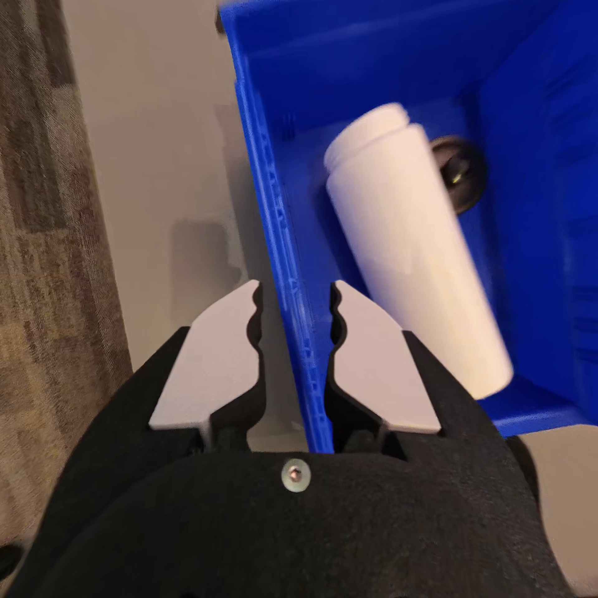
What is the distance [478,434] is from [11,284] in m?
1.512

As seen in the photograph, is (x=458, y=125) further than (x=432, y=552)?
Yes

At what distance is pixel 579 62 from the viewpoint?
0.502 feet

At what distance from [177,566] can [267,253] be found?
0.704 feet

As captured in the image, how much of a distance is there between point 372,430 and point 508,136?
0.863ft

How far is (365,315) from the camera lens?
0.333 feet

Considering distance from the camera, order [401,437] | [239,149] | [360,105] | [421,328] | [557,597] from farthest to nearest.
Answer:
[239,149]
[360,105]
[421,328]
[401,437]
[557,597]

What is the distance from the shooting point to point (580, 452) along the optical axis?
0.244 meters

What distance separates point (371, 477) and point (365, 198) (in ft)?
0.518

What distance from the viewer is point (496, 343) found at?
16.9 centimetres

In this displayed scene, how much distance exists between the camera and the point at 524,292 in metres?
0.218

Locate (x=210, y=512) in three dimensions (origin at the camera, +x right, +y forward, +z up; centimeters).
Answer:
(-1.6, 4.4, -3.8)

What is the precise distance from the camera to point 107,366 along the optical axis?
100.9 centimetres

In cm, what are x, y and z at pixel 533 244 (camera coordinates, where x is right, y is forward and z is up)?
(18.8, 20.1, 4.4)

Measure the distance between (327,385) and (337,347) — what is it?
0.062ft

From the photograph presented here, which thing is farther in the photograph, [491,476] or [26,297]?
[26,297]

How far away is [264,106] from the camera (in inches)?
7.21

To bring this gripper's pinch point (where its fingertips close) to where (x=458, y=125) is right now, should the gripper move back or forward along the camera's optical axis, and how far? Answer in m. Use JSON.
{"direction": "forward", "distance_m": 0.078}

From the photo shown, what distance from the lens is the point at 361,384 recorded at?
73 millimetres

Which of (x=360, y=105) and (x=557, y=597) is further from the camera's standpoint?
(x=360, y=105)

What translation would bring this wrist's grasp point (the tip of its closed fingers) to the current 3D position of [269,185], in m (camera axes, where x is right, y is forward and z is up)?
(-0.016, 0.004, 0.059)

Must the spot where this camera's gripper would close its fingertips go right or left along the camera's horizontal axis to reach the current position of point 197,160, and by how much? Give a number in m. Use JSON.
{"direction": "left", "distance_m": 0.092}

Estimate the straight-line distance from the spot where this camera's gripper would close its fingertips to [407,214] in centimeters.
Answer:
8.5

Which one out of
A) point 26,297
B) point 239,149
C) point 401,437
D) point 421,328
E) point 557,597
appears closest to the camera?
point 557,597

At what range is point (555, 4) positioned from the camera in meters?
0.155

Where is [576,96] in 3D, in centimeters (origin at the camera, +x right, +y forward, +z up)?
(17.4, 15.8, 12.7)

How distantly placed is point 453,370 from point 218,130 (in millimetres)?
275
